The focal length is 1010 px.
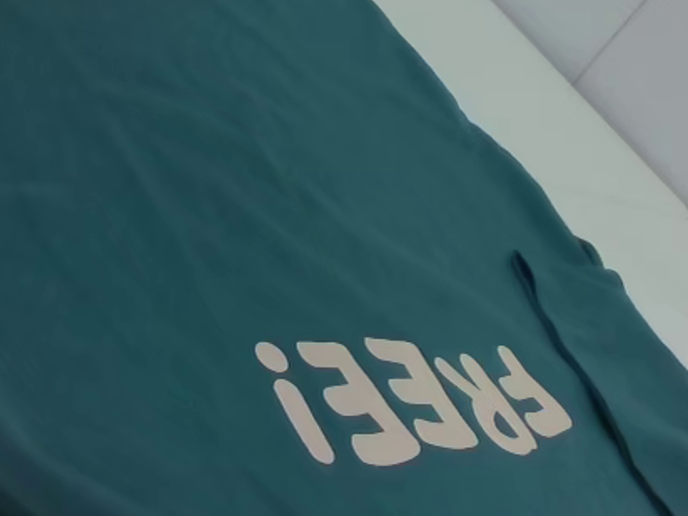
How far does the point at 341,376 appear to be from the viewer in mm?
365

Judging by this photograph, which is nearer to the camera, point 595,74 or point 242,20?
point 242,20

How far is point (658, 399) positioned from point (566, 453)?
11.8cm

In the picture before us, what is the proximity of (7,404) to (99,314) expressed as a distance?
56 millimetres

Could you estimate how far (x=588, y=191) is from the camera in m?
0.771

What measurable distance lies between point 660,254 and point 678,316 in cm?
9.5

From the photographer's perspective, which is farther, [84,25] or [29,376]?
[84,25]

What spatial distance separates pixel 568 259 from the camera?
603 millimetres

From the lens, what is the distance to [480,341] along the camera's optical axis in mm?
456

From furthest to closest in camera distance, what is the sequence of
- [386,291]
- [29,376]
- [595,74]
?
[595,74] → [386,291] → [29,376]

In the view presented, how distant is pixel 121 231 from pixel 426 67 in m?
0.407

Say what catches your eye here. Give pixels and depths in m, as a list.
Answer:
- shirt (181,186): 0.397 m

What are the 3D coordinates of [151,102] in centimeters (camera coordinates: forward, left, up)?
(43.4, 8.3, 6.7)

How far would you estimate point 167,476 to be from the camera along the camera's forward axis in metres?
0.275

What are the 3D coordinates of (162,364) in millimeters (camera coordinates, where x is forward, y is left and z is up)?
(309, 55, -33)

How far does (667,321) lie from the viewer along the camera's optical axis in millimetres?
653

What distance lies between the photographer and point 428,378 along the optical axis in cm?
40.3

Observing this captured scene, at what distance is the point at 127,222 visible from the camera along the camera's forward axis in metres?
0.355
